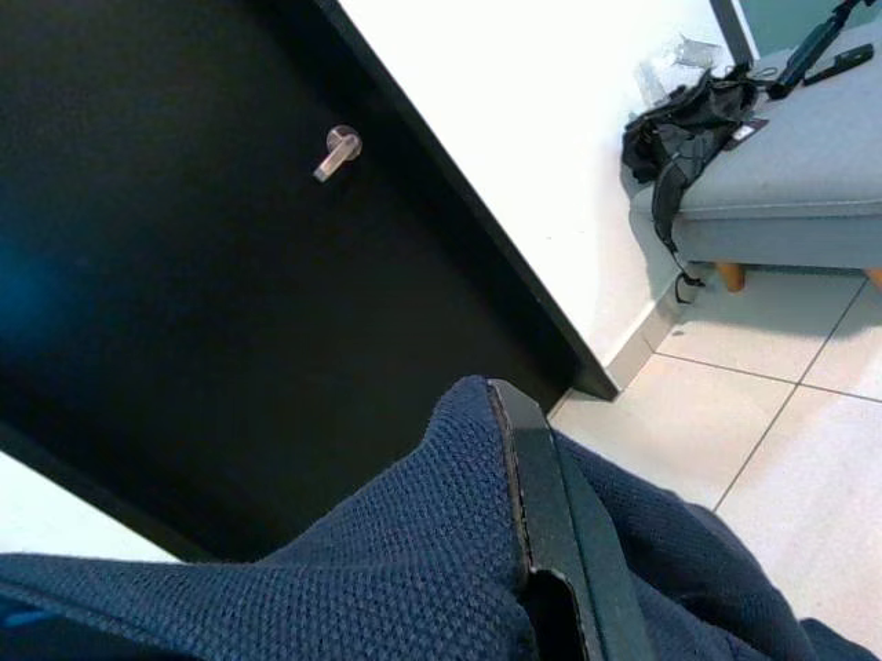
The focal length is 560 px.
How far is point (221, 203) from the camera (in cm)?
96.8
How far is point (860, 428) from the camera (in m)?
0.947
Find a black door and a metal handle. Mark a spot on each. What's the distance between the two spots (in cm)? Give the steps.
Black door: pixel (207, 249), depth ≈ 96.3 cm
Metal handle: pixel (334, 152), depth ≈ 104.8 cm
Gap in the image plane ≈ 28.1 cm
Depth gap = 104.8 - 96.3 = 8.5 cm
Straight-line distance = sqrt(gap in the image plane^2 + depth gap^2) = sqrt(28.1^2 + 8.5^2) = 29.4 cm
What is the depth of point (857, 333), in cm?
106.0
